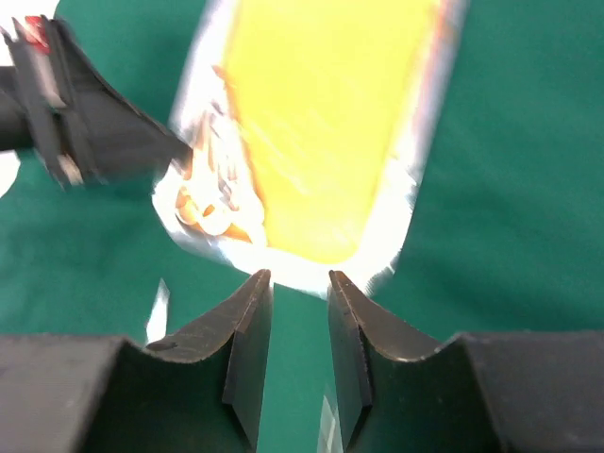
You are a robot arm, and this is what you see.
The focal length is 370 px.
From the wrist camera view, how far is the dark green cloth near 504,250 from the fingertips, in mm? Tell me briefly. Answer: The distance separating the dark green cloth near 504,250 from the fingertips is 159 millimetres.
